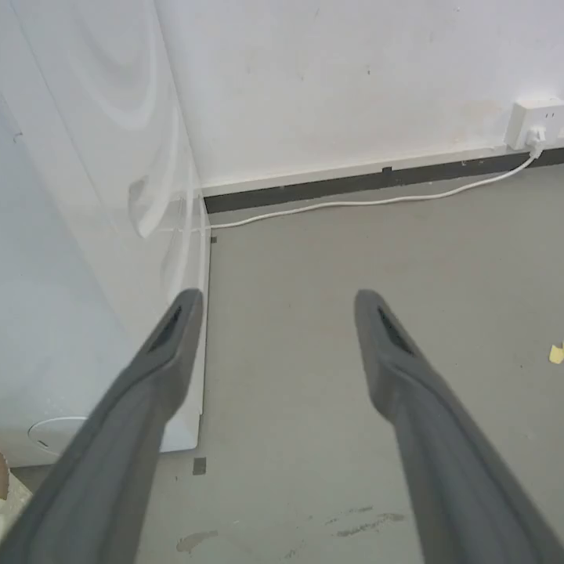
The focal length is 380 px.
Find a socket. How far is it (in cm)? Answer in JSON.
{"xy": [536, 112], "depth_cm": 73.1}
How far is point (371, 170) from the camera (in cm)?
79.4
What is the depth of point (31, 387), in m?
0.340
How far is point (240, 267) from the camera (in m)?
0.717
